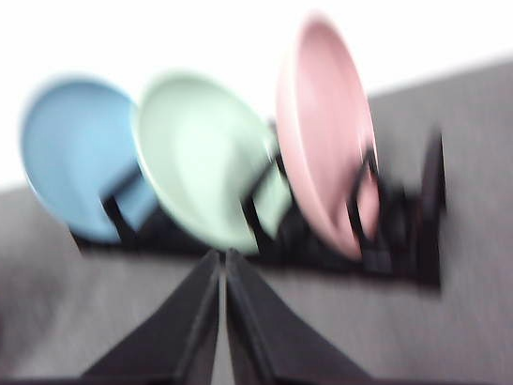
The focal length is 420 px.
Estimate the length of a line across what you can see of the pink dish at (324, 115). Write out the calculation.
Real span ≈ 18.9 cm
Edge pixels: (307, 21), (346, 255)
Span in pixels = √((346 − 307)² + (255 − 21)²) = 237 px
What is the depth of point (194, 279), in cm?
10.4
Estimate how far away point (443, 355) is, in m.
0.286
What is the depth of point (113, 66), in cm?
72.6
